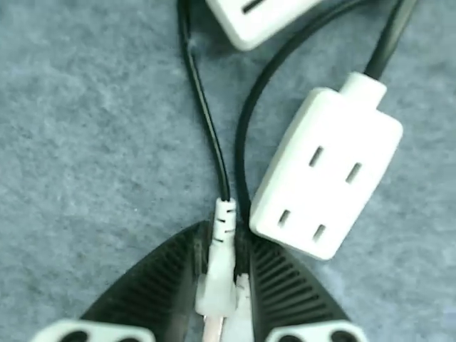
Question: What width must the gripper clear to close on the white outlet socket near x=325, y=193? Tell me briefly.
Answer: 1.2 in or so.

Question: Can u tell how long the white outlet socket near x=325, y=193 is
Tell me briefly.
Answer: About 2.1 in.

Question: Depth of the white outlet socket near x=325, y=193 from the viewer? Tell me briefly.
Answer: Maybe 3.8 in.

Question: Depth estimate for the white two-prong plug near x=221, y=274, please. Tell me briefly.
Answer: Close to 4.5 in.

